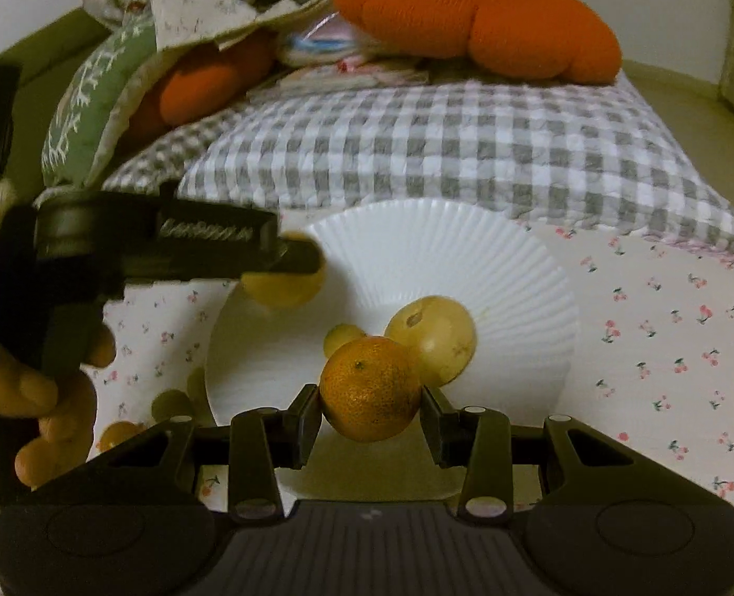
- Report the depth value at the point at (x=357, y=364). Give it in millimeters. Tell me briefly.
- 122 millimetres or so.
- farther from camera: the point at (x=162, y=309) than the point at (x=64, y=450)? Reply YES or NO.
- YES.
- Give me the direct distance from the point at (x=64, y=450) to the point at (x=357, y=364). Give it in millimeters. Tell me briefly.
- Somewhere around 107 millimetres.
